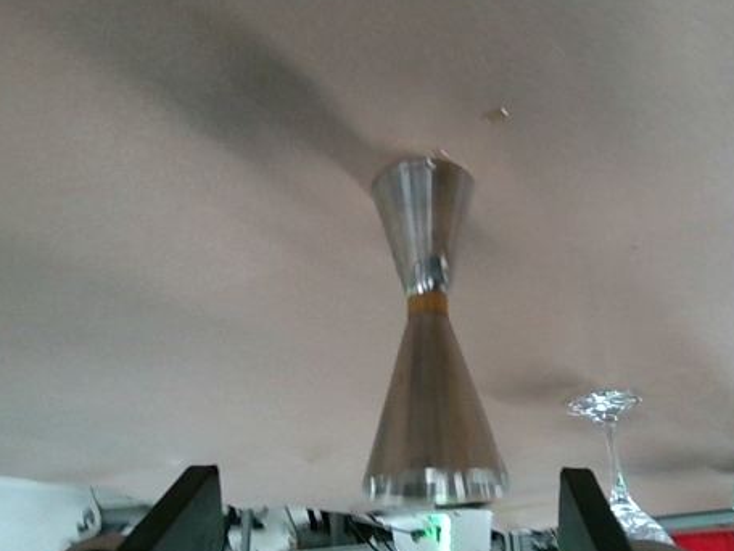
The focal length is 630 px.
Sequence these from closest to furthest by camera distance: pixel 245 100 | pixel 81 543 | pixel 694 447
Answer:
1. pixel 81 543
2. pixel 245 100
3. pixel 694 447

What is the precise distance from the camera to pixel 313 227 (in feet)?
0.906

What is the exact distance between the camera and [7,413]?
0.515 m

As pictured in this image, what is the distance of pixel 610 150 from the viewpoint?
227 millimetres

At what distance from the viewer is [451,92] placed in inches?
7.93

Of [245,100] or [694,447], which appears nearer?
[245,100]

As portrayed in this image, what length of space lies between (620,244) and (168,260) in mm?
214

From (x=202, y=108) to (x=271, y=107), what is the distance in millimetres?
22

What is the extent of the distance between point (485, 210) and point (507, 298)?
0.094 m

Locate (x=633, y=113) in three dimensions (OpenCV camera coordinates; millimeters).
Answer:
(93, -57, 209)

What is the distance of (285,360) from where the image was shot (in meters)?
0.423

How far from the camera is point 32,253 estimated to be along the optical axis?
0.292m

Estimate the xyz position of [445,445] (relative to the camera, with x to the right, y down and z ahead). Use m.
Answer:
(0.023, 0.050, 0.183)

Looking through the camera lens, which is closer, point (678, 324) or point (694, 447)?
point (678, 324)

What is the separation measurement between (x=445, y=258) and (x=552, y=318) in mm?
166

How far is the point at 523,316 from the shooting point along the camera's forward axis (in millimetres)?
368

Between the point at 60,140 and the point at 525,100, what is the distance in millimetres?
159

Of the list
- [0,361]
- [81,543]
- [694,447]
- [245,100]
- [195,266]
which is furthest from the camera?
[694,447]

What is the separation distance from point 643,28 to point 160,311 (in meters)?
0.275

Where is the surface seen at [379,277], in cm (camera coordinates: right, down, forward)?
(0.7, 0.1, 31.8)

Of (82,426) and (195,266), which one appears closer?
(195,266)

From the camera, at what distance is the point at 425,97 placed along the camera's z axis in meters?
0.204

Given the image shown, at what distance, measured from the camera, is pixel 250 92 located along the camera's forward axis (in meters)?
0.202
